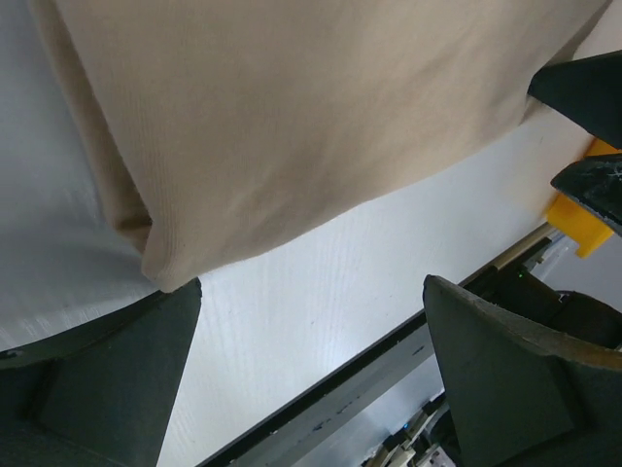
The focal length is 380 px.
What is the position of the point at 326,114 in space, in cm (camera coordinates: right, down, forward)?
(0.6, -4.4, 13.6)

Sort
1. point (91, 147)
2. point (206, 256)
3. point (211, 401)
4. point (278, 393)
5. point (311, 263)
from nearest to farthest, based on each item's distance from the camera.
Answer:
point (91, 147)
point (206, 256)
point (311, 263)
point (211, 401)
point (278, 393)

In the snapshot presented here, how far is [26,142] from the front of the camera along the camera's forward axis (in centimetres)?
8.9

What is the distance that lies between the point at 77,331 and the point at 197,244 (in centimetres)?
4.6

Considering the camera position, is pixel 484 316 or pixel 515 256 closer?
pixel 484 316

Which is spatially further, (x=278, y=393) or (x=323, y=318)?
(x=278, y=393)

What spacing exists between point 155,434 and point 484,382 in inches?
3.67

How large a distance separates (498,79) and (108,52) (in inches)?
7.14

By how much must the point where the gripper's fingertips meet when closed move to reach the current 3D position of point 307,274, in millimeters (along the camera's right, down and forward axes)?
(2, 1, 53)

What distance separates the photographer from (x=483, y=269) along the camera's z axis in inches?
17.14

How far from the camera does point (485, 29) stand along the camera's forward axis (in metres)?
0.162

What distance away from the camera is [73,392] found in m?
0.075

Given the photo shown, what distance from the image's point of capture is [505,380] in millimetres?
86

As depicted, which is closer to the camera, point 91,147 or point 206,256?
point 91,147

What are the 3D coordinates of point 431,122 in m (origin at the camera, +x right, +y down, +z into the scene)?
(0.058, -0.055, 0.179)

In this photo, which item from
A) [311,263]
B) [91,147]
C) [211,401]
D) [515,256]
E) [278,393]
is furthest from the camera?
[515,256]

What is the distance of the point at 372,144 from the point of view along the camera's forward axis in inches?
6.35

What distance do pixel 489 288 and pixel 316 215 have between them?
1.263 ft

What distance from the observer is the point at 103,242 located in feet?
0.388

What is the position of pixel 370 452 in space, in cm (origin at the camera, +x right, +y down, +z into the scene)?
(12.5, 41.8, 75.0)

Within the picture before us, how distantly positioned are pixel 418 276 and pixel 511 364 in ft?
0.760

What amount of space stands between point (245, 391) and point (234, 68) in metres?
0.202

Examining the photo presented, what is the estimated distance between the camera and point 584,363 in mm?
65

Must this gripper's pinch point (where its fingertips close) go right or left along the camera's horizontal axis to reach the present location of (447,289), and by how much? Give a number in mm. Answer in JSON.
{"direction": "right", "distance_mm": 47}

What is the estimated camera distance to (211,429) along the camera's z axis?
0.250 meters

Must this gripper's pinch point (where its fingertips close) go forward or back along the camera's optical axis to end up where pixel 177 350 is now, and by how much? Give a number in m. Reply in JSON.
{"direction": "back", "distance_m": 0.020}

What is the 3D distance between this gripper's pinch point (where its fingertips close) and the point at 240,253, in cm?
2.7
